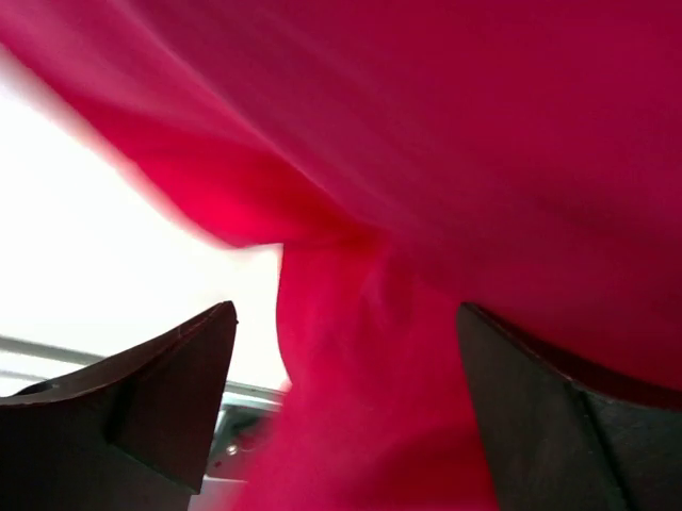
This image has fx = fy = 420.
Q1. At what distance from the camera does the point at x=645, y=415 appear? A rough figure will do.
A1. Roughly 0.06m.

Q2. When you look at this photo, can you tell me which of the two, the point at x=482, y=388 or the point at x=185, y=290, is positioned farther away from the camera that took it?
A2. The point at x=185, y=290.

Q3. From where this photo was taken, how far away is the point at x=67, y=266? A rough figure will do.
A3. Roughly 0.29m.

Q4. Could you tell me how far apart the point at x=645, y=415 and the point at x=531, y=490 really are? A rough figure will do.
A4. Roughly 0.05m.

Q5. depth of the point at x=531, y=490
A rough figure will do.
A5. Roughly 0.09m.

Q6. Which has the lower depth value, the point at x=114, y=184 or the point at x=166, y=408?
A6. The point at x=166, y=408.

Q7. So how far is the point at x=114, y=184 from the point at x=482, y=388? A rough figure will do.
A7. Roughly 0.27m.

